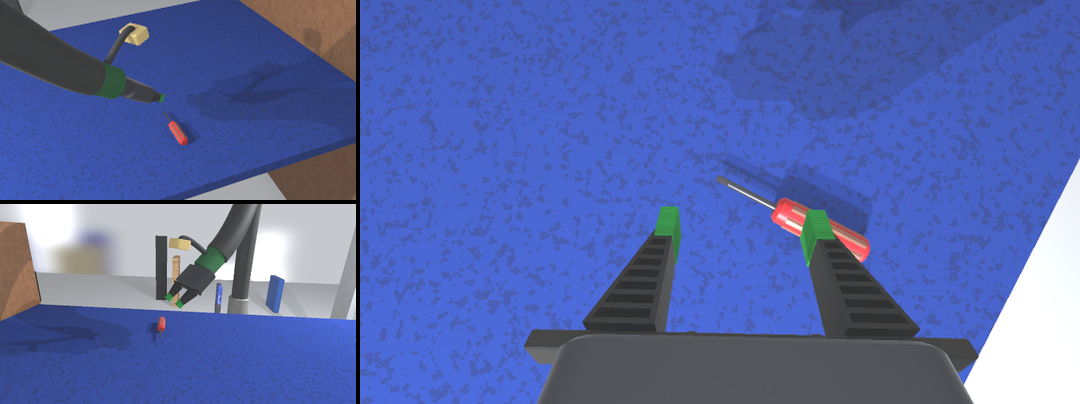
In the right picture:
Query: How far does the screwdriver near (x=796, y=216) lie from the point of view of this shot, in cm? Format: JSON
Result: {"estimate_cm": 21.5}
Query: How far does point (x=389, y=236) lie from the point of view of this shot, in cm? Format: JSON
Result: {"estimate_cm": 23.1}
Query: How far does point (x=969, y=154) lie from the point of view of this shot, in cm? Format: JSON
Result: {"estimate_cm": 24.4}
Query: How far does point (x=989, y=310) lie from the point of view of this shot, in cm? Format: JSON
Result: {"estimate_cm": 22.7}
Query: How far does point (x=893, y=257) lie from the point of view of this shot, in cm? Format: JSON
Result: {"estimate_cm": 23.2}
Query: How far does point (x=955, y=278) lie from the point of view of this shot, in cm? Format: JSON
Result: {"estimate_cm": 23.0}
